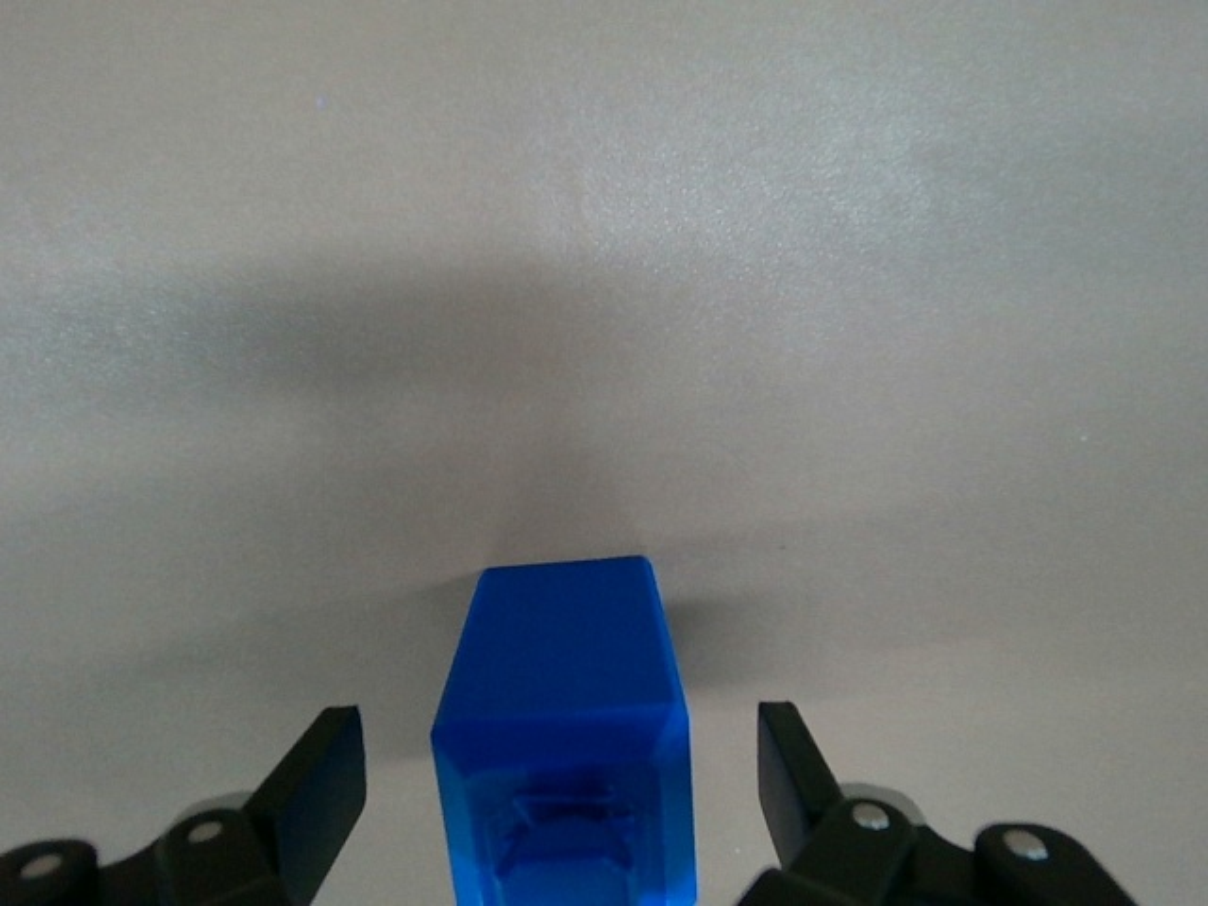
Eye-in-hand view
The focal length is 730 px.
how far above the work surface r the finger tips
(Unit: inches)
approximately 1.8in
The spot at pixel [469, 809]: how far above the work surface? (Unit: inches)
approximately 3.0in
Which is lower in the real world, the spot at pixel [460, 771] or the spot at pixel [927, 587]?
the spot at pixel [927, 587]
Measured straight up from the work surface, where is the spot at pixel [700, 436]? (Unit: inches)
approximately 0.0in
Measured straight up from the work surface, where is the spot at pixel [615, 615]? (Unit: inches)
approximately 1.1in
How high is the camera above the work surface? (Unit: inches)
approximately 7.2in
